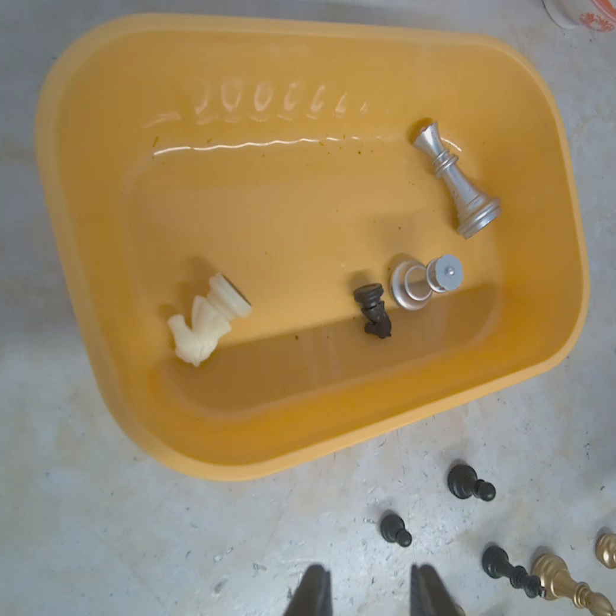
Check: the small black pawn @ (395, 535) lies to the left of the end effector? Answer: No.
Would the hand remain short of the small black pawn @ (395, 535) following a 20 centimetres forward move along its axis? Answer: No.
